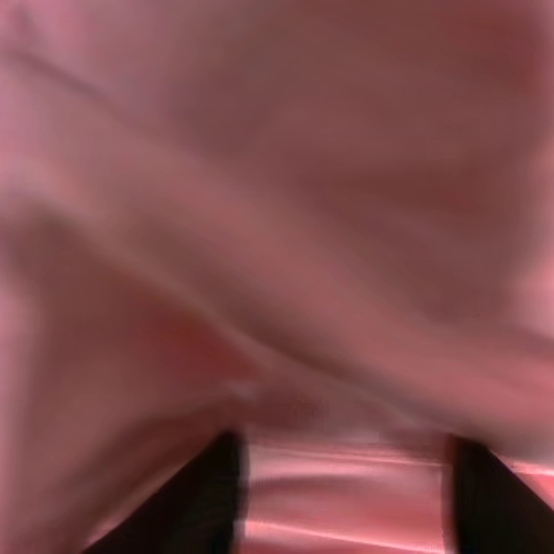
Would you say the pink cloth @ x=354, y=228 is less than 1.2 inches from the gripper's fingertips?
no
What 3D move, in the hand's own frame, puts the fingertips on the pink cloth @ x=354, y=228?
right 0.2 inches, up 1.6 inches and forward 0.5 inches
